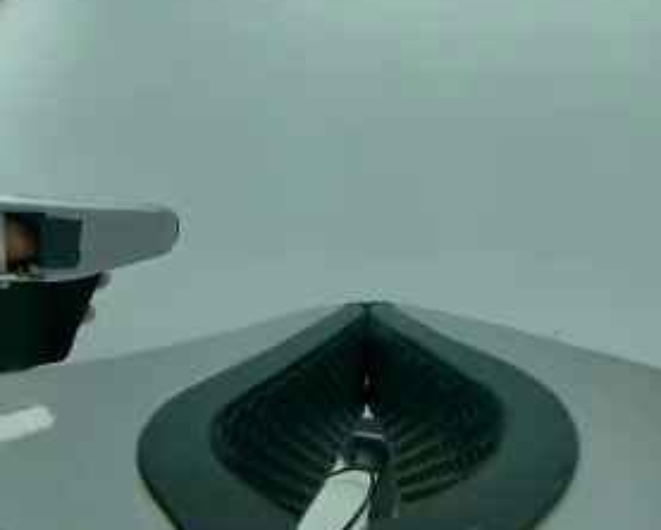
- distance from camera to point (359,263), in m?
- 0.607 m.
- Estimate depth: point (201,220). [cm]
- 72.2 cm.
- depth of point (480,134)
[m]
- 0.526 m.
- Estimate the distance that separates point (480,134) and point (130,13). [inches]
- 42.5 in.
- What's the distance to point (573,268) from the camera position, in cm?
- 48.9 cm.
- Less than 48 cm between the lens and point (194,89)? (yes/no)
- No.
